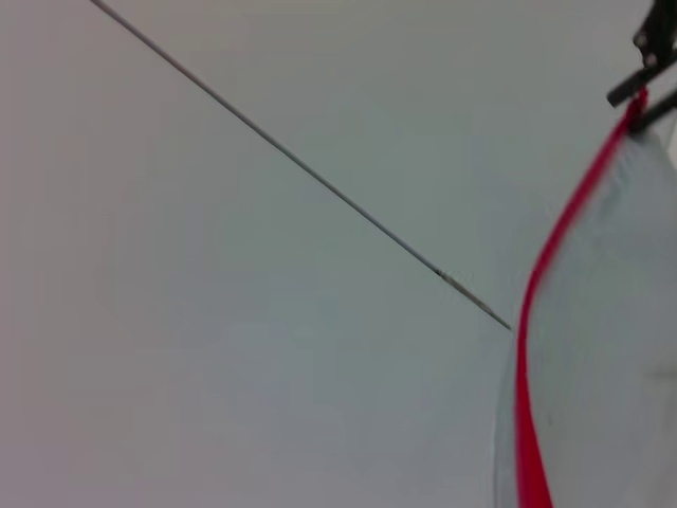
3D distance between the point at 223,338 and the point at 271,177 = 9.8 centimeters.
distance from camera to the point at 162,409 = 33.7 centimeters.
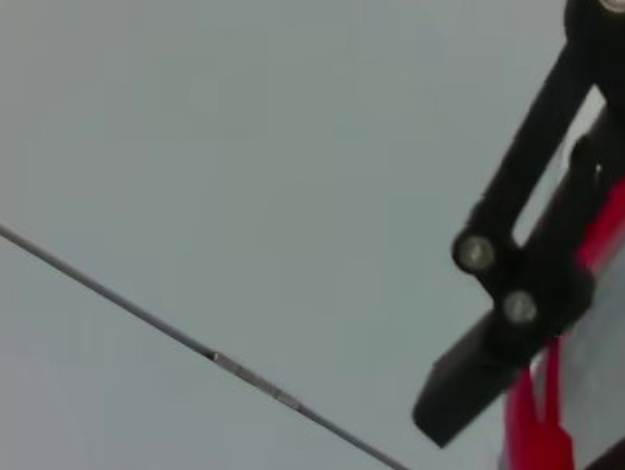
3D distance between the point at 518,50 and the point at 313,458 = 25.0 centimeters.
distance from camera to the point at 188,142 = 41.6 centimeters.
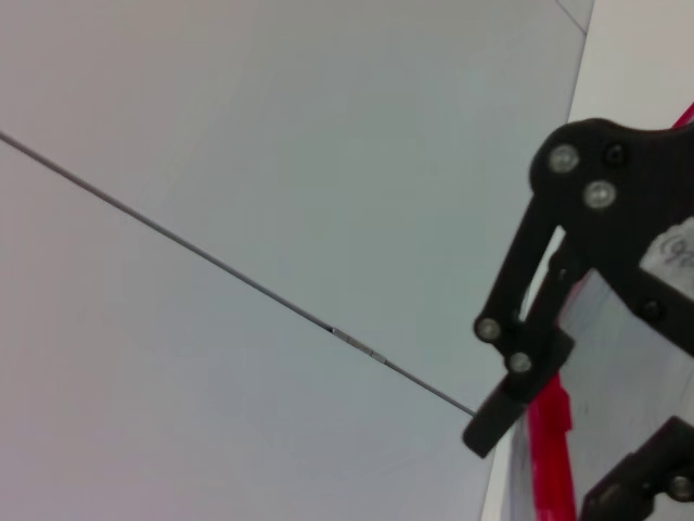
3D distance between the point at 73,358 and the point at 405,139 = 26.7 centimeters.
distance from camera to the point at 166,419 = 33.7 centimeters.
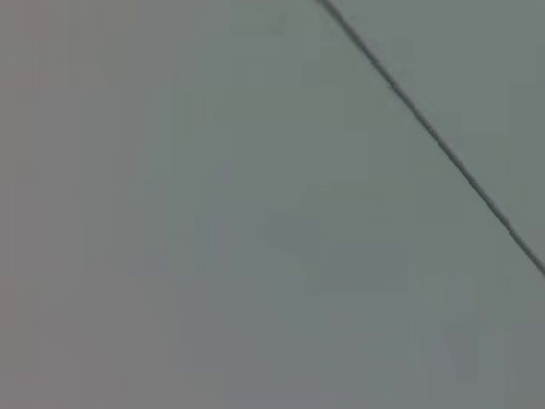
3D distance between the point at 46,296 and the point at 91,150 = 5.4 centimeters.
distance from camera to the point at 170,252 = 34.3 centimeters.
